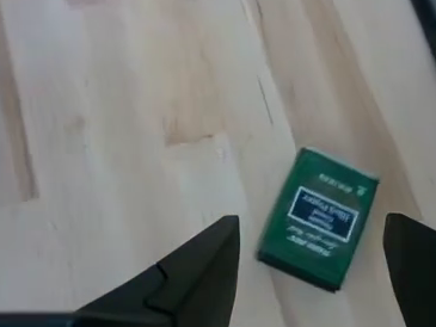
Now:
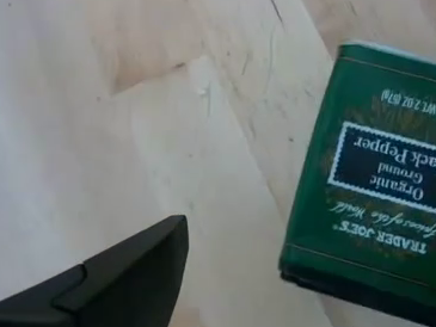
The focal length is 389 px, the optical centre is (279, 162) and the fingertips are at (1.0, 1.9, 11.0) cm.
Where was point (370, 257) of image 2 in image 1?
[303, 254]
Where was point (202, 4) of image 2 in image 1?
[227, 102]
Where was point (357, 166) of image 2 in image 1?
[303, 209]
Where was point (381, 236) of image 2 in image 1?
[309, 245]
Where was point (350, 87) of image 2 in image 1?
[304, 169]
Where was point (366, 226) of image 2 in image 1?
[303, 239]
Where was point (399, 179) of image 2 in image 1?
[322, 219]
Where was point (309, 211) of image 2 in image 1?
[277, 228]
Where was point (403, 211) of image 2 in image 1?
[321, 234]
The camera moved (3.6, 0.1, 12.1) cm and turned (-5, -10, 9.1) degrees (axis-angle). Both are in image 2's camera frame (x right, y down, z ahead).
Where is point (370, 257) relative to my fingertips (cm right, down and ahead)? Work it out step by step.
In image 1: (303, 254)
Lens distortion: small
Corrected for the turn = (303, 254) rotated by (5, 10, -9.1) degrees = (383, 211)
Disparity in y = 211 - 257 = -46 px
Pixels from centre = 211 - 162 = 49 px
Depth = (focal length · move down - pixels from centre · move ahead) / disparity = (389 · 0.1 - 49 · 12.1) / (-46) = (38.9 - 592.9) / (-46) = -554 / (-46) = 12.0 cm
Right of the camera = (x - centre x) · depth / focal length = (370 - 279) · 12.0 / 389 = 2.8 cm
Down from the camera = (y - centre y) · depth / focal length = (257 - 162) · 12.0 / 389 = 2.9 cm
From the fingertips = (right, down, depth) - fingertips = (2.8, 2.9, 12.0) - (1.0, 1.9, 11.0) = (1.8, 1.0, 1.0) cm
Is that point where the fingertips would close? maybe
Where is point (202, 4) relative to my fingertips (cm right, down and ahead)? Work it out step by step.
In image 1: (227, 102)
Lens distortion: small
Corrected for the turn = (227, 102) rotated by (5, 10, -9.1) degrees = (283, 71)
Disparity in x = 283 - 202 = 81 px
Pixels from centre = 283 - 279 = 4 px
Depth = (focal length · move right - pixels from centre · move ahead) / disparity = (389 · 3.6 - 4 · 12.1) / 81 = (1400.4 - 48.4) / 81 = 1352 / 81 = 16.7 cm
Right of the camera = (x - centre x) · depth / focal length = (202 - 279) · 16.7 / 389 = -3.3 cm
Down from the camera = (y - centre y) · depth / focal length = (4 - 162) · 16.7 / 389 = -6.8 cm
From the fingertips = (right, down, depth) - fingertips = (-3.3, -6.8, 16.7) - (1.0, 1.9, 11.0) = (-4.3, -8.7, 5.7) cm
Is that point where the fingertips would close? no
